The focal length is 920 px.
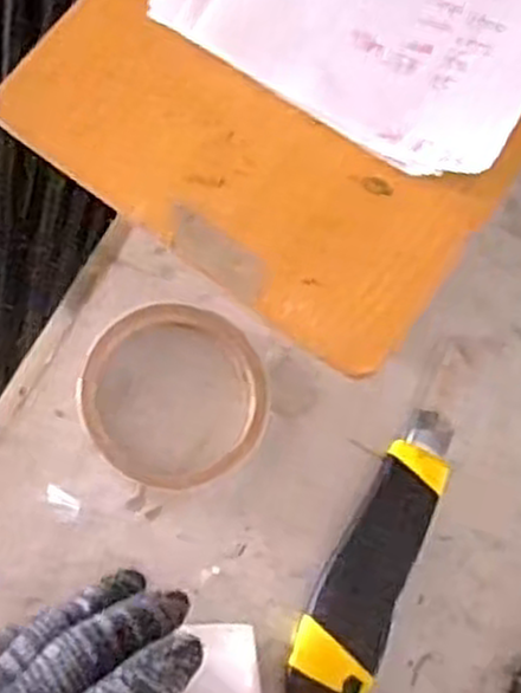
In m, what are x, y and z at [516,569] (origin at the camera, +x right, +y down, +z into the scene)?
(0.122, 0.107, 0.458)

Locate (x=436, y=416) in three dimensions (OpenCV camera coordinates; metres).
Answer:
(0.086, 0.034, 0.465)

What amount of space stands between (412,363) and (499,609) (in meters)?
0.124

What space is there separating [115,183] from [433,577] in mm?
243

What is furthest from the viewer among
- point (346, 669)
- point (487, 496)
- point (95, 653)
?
point (487, 496)

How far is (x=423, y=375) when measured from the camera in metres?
0.480

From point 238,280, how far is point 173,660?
14.9cm

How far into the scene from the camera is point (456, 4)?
0.402 metres

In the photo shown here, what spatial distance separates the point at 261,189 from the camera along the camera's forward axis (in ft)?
1.228

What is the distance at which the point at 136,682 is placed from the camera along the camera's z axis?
13.58 inches

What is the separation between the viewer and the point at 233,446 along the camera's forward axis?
0.446m

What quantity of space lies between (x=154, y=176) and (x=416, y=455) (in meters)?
0.194

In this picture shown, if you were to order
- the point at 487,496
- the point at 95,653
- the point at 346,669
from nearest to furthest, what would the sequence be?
the point at 95,653, the point at 346,669, the point at 487,496

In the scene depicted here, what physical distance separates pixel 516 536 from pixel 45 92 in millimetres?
305

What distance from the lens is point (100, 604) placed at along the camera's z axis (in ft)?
1.246

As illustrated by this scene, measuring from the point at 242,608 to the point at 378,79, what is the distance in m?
0.247

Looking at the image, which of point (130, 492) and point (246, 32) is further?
point (130, 492)

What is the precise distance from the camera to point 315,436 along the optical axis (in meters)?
0.464

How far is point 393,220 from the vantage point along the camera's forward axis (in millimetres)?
377

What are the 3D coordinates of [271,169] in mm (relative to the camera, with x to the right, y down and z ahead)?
(4, -73, 377)

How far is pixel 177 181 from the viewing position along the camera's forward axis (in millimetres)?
369

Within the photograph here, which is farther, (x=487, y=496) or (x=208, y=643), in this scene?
(x=487, y=496)

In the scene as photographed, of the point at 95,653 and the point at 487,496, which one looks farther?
the point at 487,496
